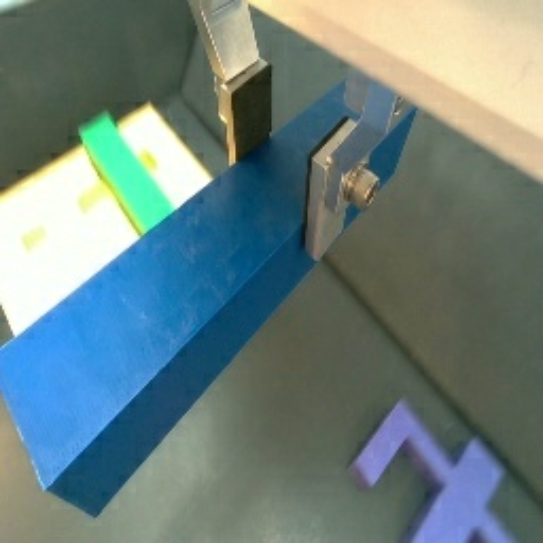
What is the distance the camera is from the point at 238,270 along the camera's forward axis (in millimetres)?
113

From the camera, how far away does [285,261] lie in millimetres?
128

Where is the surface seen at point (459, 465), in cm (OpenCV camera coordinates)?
(17.7, 13.4, 30.0)

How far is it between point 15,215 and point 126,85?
0.208m

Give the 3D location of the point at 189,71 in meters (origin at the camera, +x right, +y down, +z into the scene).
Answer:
(-0.120, -0.239, 0.523)

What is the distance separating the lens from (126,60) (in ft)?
1.512

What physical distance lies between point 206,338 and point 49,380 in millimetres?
44

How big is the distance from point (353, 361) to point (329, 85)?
248 mm

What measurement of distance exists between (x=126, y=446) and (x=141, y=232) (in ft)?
0.875

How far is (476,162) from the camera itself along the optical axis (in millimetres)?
328

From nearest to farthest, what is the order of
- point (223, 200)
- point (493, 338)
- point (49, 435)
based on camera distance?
1. point (49, 435)
2. point (223, 200)
3. point (493, 338)

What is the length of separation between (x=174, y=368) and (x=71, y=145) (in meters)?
0.461

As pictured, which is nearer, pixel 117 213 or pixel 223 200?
pixel 223 200

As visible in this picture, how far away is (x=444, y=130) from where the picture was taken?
341 millimetres

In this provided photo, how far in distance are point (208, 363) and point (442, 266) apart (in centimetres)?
31.2

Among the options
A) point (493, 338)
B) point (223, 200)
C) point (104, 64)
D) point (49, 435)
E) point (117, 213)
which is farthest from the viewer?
point (104, 64)

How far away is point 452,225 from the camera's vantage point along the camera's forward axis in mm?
341

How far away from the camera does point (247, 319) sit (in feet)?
0.407

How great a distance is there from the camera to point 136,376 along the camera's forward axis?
9.2 centimetres

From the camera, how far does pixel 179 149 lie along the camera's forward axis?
0.413 meters

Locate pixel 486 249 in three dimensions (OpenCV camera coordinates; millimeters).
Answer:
(220, -16, 326)

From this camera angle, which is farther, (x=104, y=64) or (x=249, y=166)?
(x=104, y=64)

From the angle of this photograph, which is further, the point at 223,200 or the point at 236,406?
the point at 236,406
